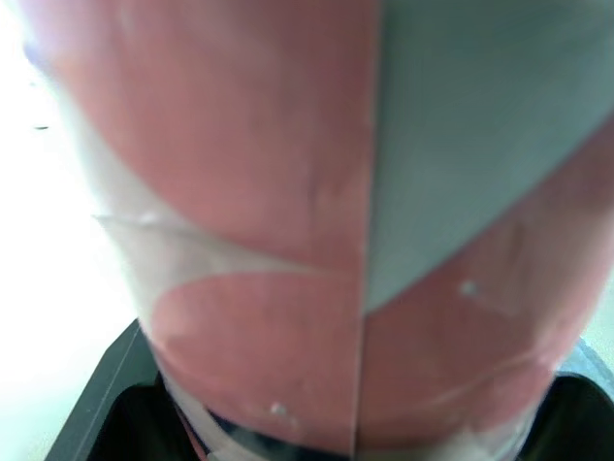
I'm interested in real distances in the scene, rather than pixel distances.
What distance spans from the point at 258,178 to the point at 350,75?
0.02 metres

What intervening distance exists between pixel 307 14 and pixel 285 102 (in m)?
0.01

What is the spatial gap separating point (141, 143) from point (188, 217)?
13 mm

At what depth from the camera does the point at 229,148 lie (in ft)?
0.17

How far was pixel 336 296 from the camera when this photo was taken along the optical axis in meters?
0.05

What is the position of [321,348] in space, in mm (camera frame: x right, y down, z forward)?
(2, 17, 56)

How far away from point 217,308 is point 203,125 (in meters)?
0.03

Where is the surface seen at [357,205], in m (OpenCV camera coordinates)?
(0.007, -0.003, 0.051)

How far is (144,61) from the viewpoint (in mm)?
53

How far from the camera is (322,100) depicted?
4.9 centimetres

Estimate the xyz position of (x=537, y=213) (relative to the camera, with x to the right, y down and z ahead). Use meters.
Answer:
(0.037, -0.003, 0.060)

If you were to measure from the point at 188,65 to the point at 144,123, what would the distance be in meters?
0.01

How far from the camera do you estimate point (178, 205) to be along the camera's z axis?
56mm

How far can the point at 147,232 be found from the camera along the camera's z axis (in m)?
0.06

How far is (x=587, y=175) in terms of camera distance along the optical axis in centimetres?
6.9

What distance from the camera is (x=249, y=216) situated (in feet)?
0.17

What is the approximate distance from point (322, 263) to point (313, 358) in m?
0.01

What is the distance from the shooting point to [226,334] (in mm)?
58
